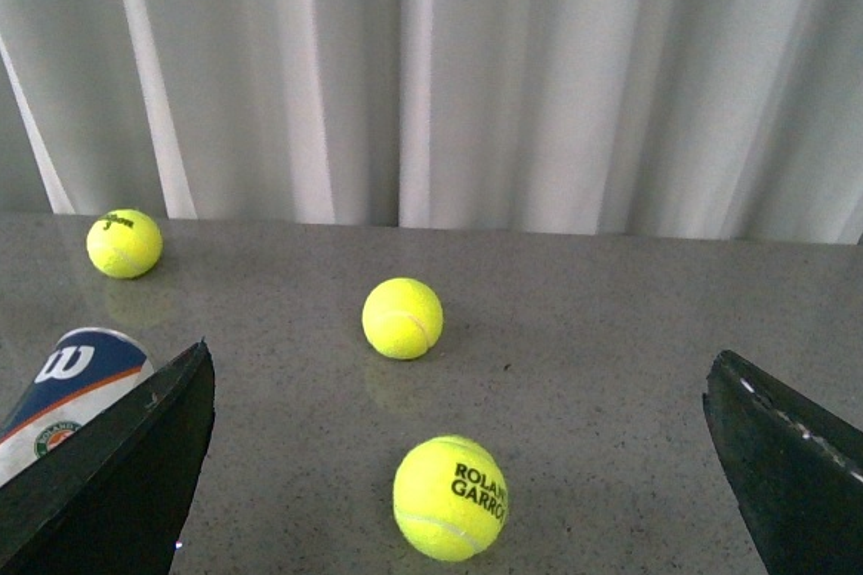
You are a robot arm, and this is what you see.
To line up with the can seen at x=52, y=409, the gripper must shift left.
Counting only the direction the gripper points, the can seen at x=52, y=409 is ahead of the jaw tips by 17.9 centimetres.
